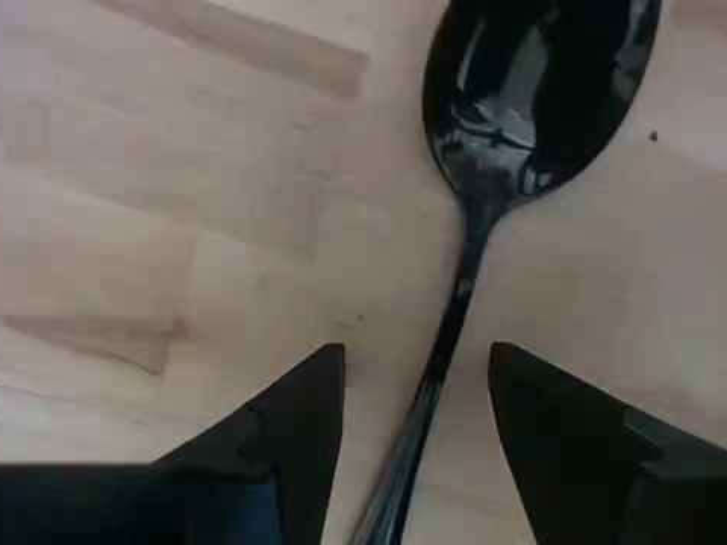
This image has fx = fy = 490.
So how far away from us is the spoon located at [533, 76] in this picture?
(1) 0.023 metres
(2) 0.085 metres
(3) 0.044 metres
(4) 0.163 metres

2

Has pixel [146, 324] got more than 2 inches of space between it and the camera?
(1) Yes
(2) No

1

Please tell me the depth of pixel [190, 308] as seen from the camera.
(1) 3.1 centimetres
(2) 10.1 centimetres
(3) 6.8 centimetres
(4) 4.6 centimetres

2

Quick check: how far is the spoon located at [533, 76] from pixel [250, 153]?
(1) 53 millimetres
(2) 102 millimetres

1

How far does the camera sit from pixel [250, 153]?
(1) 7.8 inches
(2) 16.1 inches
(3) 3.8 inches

3

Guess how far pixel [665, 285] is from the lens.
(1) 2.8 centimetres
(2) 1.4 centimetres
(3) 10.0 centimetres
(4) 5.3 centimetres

3

